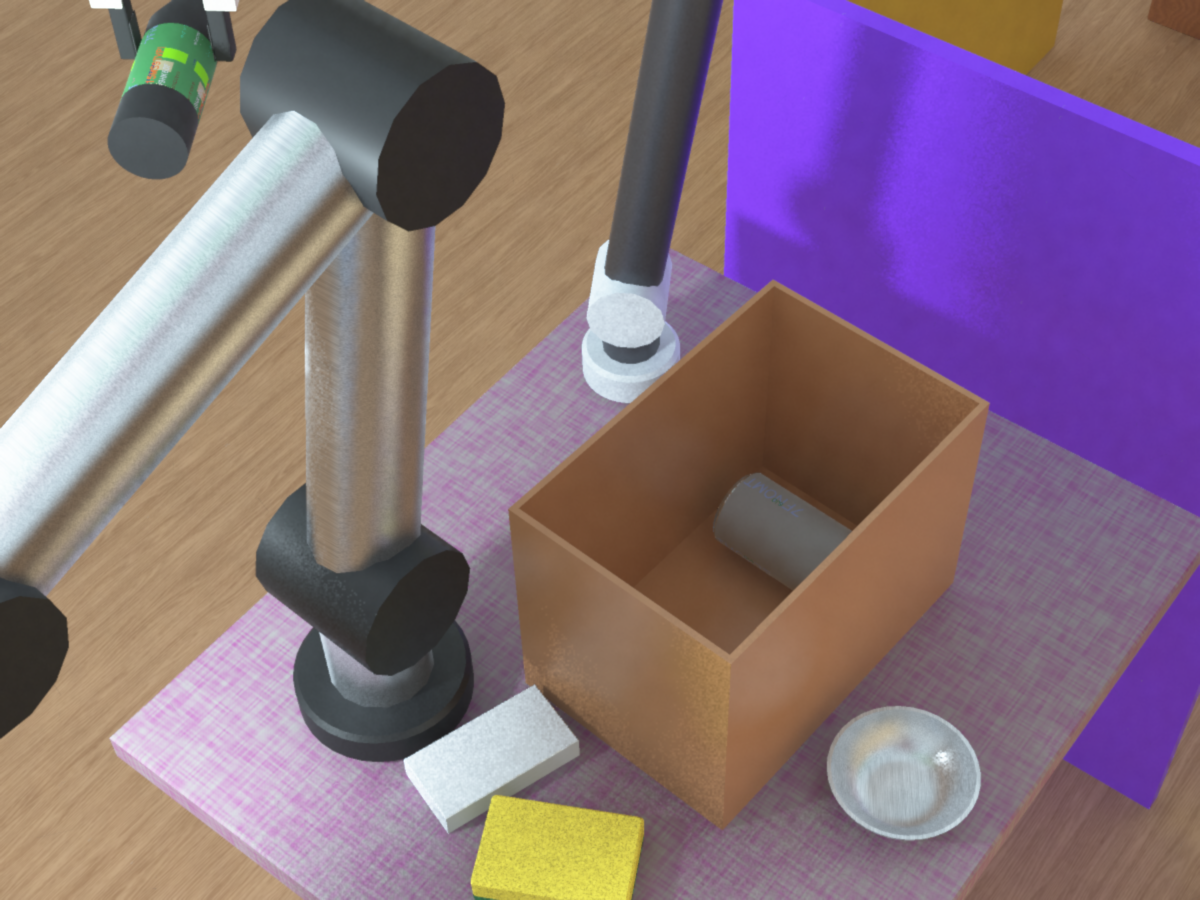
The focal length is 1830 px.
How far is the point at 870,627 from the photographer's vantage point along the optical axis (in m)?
1.390

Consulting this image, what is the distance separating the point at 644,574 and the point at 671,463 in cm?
11.6

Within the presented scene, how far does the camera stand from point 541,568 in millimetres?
1304

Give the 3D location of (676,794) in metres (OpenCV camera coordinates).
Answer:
(0.058, 0.259, 1.380)

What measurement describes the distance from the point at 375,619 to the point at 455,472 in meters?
0.344

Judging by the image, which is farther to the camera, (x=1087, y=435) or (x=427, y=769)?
(x=1087, y=435)

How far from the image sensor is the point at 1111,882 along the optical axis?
204.8 cm

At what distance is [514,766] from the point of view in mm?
1375

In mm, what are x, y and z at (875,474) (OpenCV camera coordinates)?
(222, 20, 1478)

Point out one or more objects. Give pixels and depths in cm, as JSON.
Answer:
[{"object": "can", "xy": [776, 529], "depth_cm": 146.3}, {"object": "box", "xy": [491, 757], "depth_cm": 138.1}]

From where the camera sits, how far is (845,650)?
1.371 meters

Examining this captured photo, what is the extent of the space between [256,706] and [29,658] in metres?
0.418

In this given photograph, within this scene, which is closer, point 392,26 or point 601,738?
point 392,26

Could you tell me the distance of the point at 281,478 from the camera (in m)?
2.461

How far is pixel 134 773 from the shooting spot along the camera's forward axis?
217.0cm

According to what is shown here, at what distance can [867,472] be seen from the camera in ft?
4.870

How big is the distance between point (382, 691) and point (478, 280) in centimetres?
138.6
